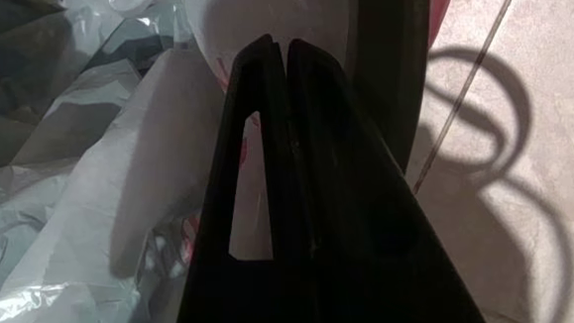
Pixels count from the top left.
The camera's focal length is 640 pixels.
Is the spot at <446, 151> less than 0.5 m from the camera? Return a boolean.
True

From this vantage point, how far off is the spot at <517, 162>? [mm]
381 mm

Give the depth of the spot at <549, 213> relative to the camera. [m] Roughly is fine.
0.39 m

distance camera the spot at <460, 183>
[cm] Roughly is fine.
39 cm

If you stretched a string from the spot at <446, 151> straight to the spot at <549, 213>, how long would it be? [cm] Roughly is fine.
7 cm

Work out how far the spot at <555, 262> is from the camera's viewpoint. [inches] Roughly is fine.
16 in

